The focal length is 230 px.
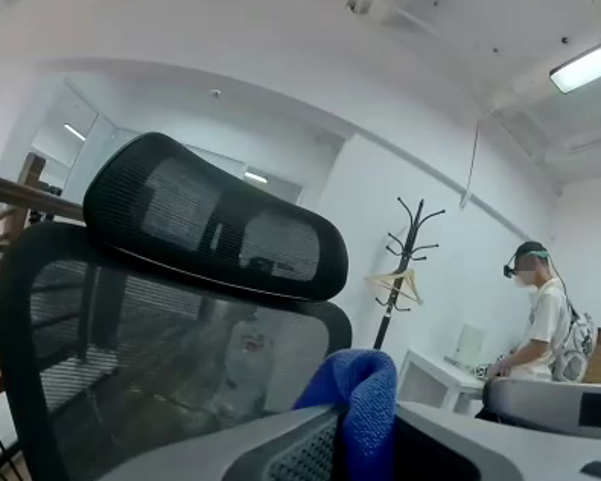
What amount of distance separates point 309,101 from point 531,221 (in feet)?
7.815

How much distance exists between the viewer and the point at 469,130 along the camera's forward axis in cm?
169.8

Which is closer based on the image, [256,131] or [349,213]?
[349,213]

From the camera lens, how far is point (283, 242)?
0.366 metres

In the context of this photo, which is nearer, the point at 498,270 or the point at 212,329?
the point at 212,329

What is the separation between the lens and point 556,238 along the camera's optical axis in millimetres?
1633

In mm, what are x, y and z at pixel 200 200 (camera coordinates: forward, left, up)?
(308, 130, 54)

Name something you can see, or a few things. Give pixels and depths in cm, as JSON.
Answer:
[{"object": "cloth", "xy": [372, 480], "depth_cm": 5.3}]

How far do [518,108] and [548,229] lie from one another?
4.507 ft

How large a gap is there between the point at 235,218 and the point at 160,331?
17.6 centimetres

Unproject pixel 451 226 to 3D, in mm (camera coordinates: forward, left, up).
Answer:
(1592, -1172, 164)

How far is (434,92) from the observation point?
5.623 ft

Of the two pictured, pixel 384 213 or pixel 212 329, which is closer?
pixel 212 329

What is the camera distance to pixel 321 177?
140.67 inches

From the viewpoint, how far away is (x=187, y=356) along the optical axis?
10.86 inches

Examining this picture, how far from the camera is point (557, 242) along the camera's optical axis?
1597mm

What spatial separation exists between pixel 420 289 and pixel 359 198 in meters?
0.802

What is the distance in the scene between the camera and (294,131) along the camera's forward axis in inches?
141.13
